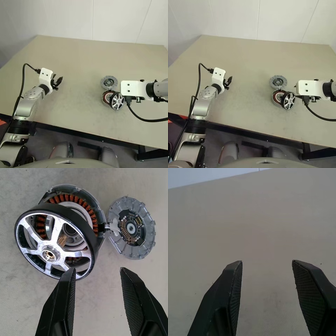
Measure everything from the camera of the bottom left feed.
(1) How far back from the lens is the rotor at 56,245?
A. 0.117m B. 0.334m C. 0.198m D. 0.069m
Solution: A
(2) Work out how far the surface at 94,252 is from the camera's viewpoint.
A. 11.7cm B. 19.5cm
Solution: A
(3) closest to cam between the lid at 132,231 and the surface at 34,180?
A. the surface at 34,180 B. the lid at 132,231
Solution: A
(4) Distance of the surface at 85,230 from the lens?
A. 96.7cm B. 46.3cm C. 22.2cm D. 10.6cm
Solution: D
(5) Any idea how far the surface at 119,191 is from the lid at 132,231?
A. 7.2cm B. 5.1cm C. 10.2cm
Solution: A
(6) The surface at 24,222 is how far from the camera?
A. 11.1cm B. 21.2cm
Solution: A
